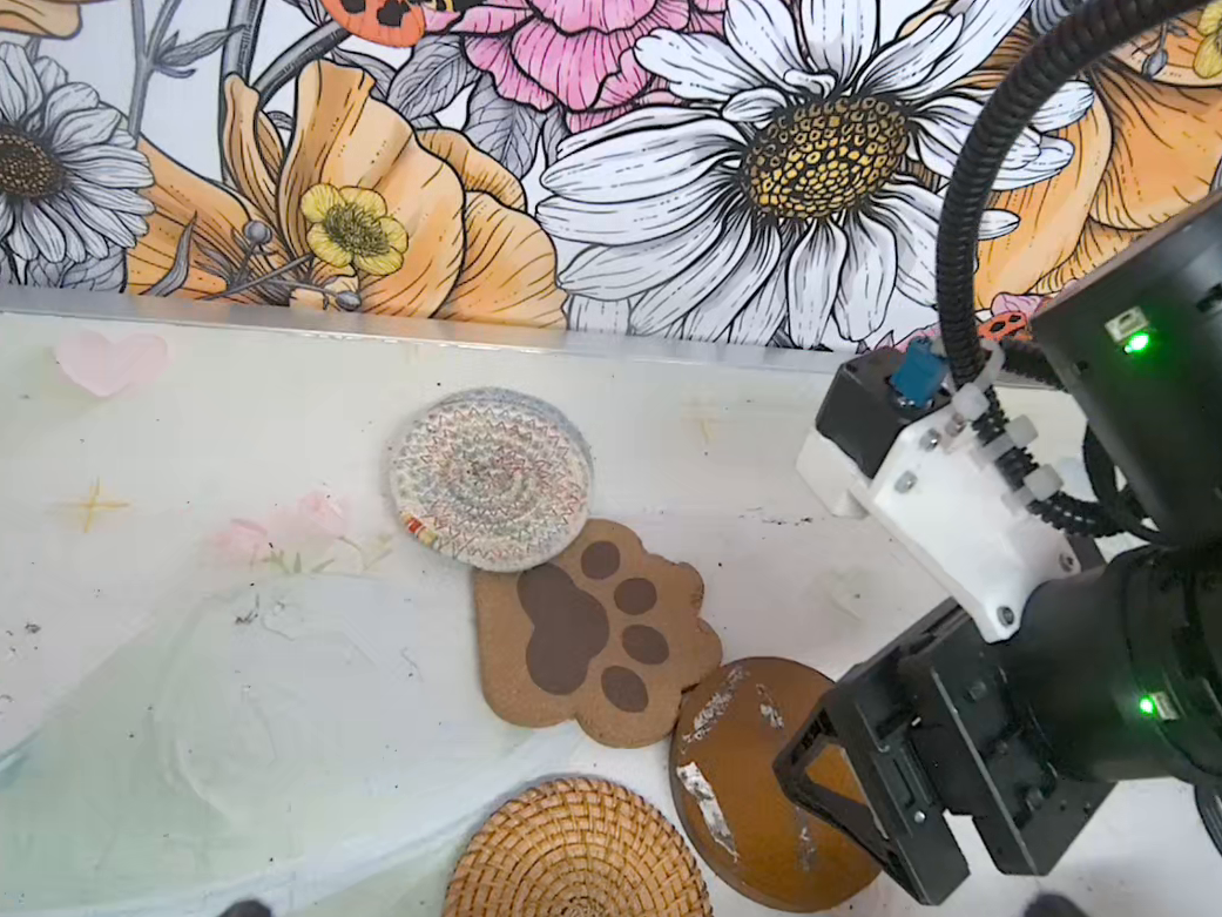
Q: Would a 0.2m slot accommodate the paw coaster at pixel (x=599, y=644) widthwise? Write 1 for yes and 0 for no.
A: 1
Q: Please report the distance between the lens and the paw coaster at pixel (x=599, y=644). [metres]
A: 0.389
